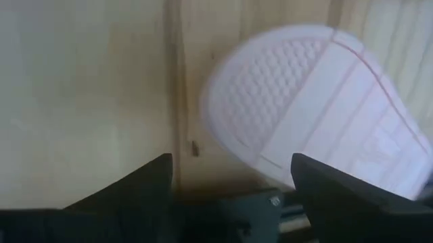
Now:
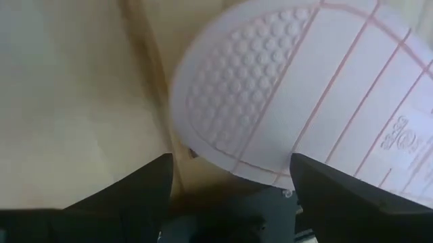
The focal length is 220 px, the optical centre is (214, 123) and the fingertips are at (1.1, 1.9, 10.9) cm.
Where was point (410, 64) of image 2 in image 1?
[382, 96]
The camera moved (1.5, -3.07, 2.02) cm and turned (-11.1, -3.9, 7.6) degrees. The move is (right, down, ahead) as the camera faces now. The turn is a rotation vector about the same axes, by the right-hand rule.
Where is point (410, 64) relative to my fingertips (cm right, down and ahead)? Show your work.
Match in image 1: (382, 96)
Lens distortion: small
Without the rotation = (382, 96) rotated by (11.1, 3.9, -7.6) degrees = (409, 22)
Shift in y = 22 - 64 = -42 px
Pixels from centre = 22 - 123 = -101 px
Depth = (focal length * move down - pixels from centre * move ahead) / shift = (220 * (-3.07) - (-101) * 2.02) / (-42) = (-675.4 - (-204.02)) / (-42) = -471.38 / (-42) = 11.2 cm
Right of the camera = (x - centre x) * depth / focal length = (410 - 214) * 11.2 / 220 = 10.0 cm
Down from the camera = (y - centre y) * depth / focal length = (64 - 123) * 11.2 / 220 = -3.0 cm
Offset = (right, down, depth) - fingertips = (10.0, -3.0, 11.2) - (1.1, 1.9, 10.9) = (8.9, -4.9, 0.3) cm
Between the fingers? no
